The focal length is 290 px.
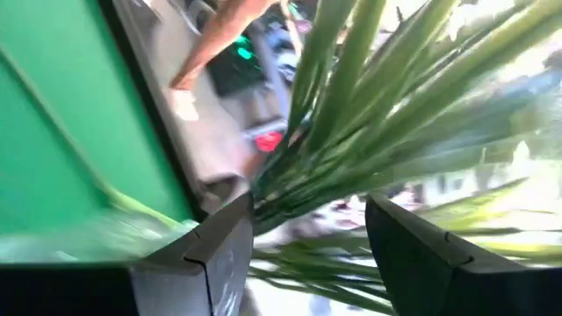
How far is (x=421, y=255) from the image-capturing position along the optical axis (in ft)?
0.228

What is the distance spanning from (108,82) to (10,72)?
85 mm

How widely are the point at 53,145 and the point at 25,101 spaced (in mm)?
34

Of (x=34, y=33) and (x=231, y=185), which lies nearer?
(x=34, y=33)

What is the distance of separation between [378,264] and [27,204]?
0.698ft

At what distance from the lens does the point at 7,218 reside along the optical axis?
166mm

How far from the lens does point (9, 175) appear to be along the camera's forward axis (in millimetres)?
174

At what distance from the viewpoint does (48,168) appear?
19.7cm

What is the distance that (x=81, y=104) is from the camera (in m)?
0.237

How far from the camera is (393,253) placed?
83 mm

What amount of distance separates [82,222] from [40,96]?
3.87 inches

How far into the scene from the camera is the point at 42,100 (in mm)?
207

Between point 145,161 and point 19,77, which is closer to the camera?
point 19,77

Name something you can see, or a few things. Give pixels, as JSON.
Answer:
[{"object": "green stems", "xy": [338, 79]}]

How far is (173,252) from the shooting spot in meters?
0.063

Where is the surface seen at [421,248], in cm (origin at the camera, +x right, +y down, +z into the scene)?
(3.4, 2.2, 6.9)

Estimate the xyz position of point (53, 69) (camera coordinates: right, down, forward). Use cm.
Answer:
(-18.5, -7.2, 22.3)

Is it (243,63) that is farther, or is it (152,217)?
(243,63)
